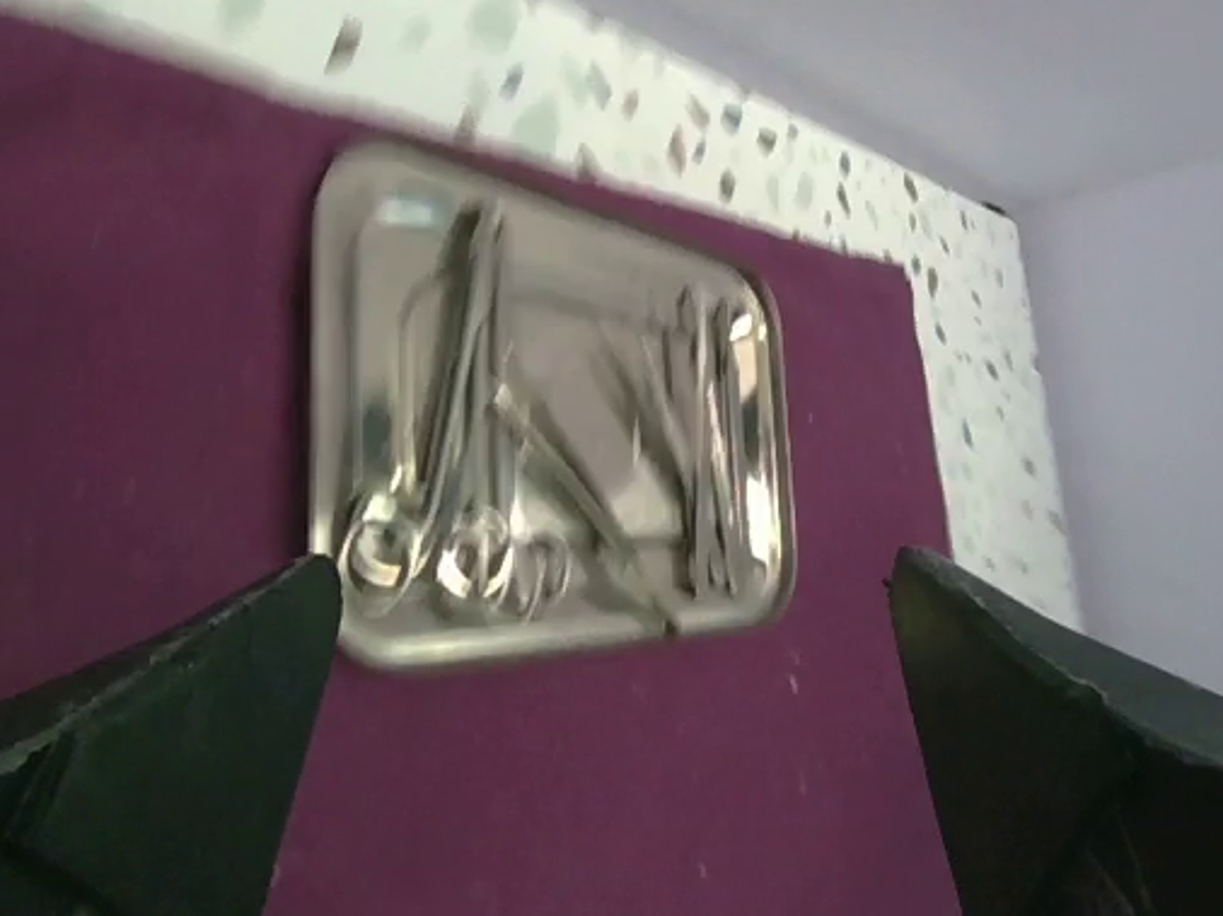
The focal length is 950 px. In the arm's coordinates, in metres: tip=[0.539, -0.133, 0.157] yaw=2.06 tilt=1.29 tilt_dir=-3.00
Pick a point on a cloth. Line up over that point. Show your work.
Cloth: at (687, 813)
Where the gripper would land: (211, 607)
Error right in the picture ≈ 0.199 m
Error up in the picture ≈ -0.064 m
Picture right, in the arm's axes = (cos(yaw), sin(yaw)) = (cos(2.06), sin(2.06)) = (-0.470, 0.883)
Picture up, in the arm's axes = (-sin(yaw), cos(yaw)) = (-0.883, -0.470)
Move = error right · picture right + error up · picture up = 0.199 · (-0.470, 0.883) + (-0.064) · (-0.883, -0.470) = (-0.037, 0.206) m
Goal = tip + move = (0.539, -0.133) + (-0.037, 0.206) = (0.502, 0.073) m
Distance to move = √((-0.037)² + 0.206²) = 0.209 m
Already lined up (within 0.02 m)? 0.209 ≥ 0.02, so no
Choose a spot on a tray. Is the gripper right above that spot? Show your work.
Tray: at (595, 283)
Where the gripper would land: (211, 607)
Error right in the picture ≈ 0.129 m
Error up in the picture ≈ 0.130 m
Picture right, in the arm's axes = (cos(yaw), sin(yaw)) = (cos(2.06), sin(2.06)) = (-0.470, 0.883)
Picture up, in the arm's axes = (-sin(yaw), cos(yaw)) = (-0.883, -0.470)
Move = error right · picture right + error up · picture up = 0.129 · (-0.470, 0.883) + 0.130 · (-0.883, -0.470) = (-0.175, 0.053) m
Goal = tip + move = (0.539, -0.133) + (-0.175, 0.053) = (0.364, -0.080) m
Distance to move = √((-0.175)² + 0.053²) = 0.183 m
Lined up (within 0.02 m)? 0.183 ≥ 0.02, so no
